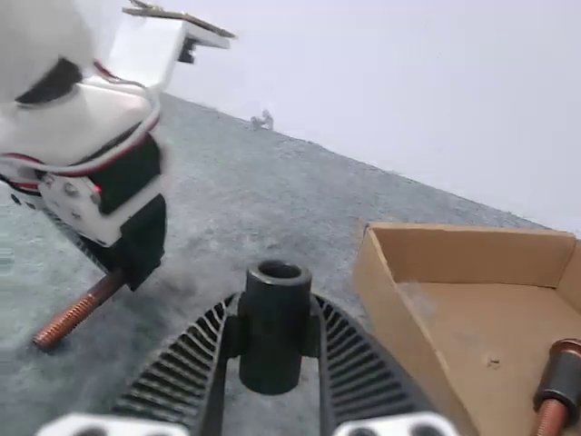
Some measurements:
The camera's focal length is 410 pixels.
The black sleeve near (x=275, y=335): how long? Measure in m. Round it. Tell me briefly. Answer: Maybe 0.04 m.
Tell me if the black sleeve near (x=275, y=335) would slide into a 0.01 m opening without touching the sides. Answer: No
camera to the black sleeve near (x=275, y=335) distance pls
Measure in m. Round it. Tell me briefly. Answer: Estimated at 0.11 m.
